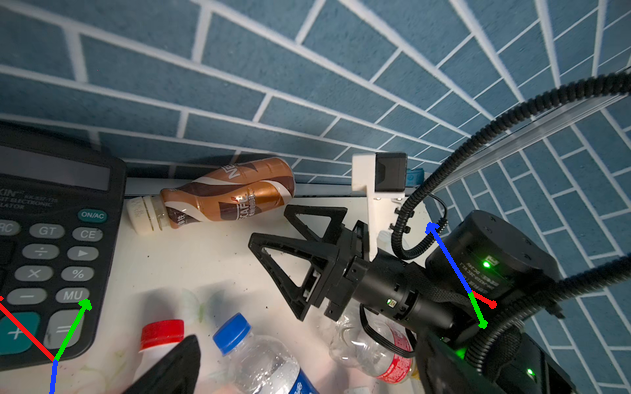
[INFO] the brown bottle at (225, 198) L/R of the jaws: left
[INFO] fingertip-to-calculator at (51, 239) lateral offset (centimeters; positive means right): -18.7
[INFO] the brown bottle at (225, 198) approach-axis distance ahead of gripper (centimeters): 14.7
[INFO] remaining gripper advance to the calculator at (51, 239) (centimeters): 8.0
